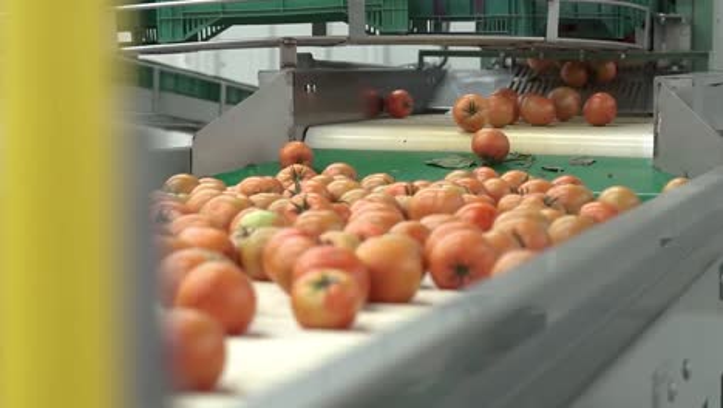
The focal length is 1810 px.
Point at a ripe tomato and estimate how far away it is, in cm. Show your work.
Position in the image: (193, 350)
Opposite edges: (186, 309), (203, 390)
Apparent size = sqrt((203 - 186)^2 + (390 - 309)^2) = 83 px
Physical size: about 7.0 cm
Depth = focal length * physical size / apparent size = 1810 * 7.0 / 83 = 152.7 cm
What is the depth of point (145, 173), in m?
1.258
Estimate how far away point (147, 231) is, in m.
1.262
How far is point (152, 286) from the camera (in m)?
1.262
